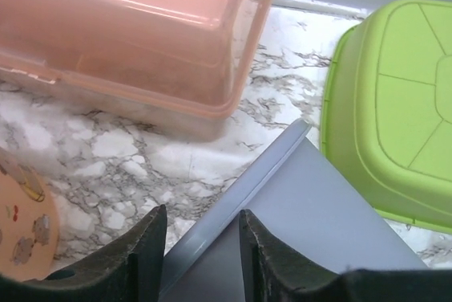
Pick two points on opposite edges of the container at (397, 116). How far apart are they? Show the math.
Actual size ~ 25.8 cm
Opposite edges: (396, 2), (396, 219)
Size in the image = 219 - 2 = 217 px
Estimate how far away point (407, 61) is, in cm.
34.6
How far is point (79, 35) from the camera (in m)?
0.261
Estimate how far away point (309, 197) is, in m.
0.161
